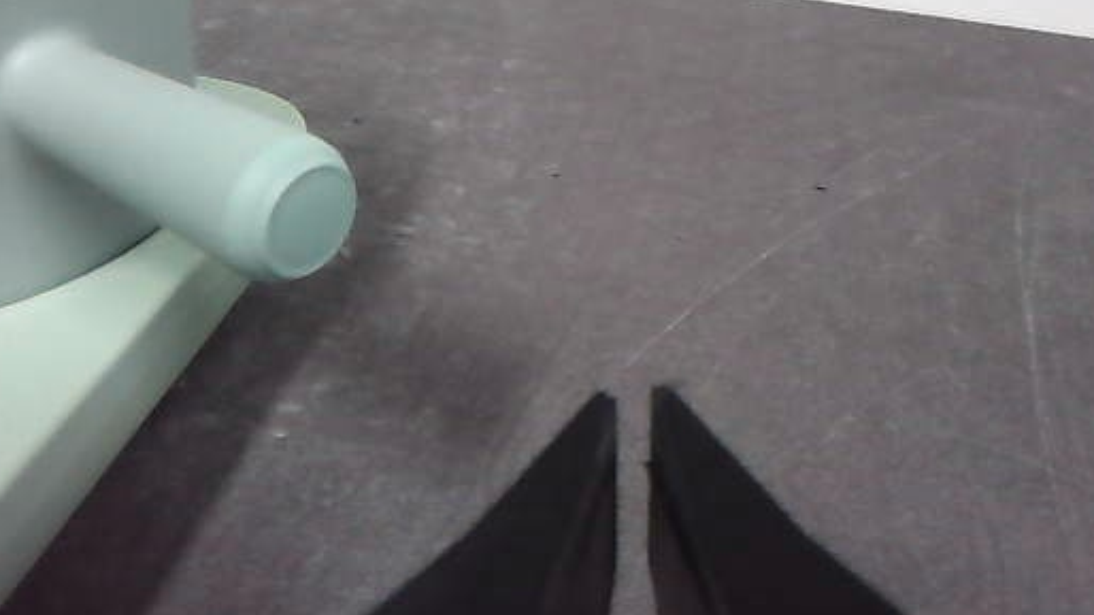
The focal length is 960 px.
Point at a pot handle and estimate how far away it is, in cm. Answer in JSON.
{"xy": [256, 190], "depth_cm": 18.7}
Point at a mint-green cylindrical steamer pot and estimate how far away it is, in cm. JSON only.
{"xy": [81, 141], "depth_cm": 20.9}
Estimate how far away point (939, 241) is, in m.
0.433
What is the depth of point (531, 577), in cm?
7.9
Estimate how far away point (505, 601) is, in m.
0.075
